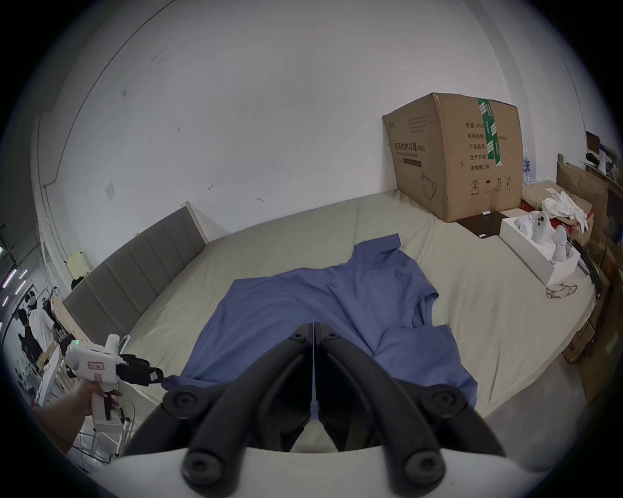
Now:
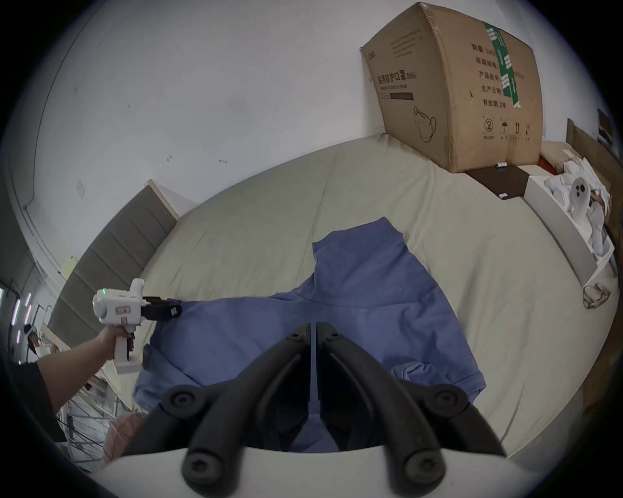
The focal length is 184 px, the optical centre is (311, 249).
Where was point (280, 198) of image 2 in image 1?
[318, 237]
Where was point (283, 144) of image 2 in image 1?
[314, 192]
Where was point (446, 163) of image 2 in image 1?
[442, 215]
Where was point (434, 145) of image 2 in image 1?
[434, 202]
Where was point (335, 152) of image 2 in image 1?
[357, 204]
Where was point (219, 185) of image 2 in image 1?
[253, 219]
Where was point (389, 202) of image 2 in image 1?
[402, 243]
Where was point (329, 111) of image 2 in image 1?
[354, 169]
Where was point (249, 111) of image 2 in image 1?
[289, 160]
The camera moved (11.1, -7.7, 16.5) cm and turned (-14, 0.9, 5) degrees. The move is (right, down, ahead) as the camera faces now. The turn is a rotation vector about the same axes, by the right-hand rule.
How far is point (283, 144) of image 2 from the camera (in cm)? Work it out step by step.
Match in image 1: (314, 192)
Lens distortion: too large to triangulate
Depth ≈ 89.6 cm
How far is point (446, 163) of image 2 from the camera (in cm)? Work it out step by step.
Match in image 1: (442, 215)
Lens distortion: too large to triangulate
Depth ≈ 41.0 cm
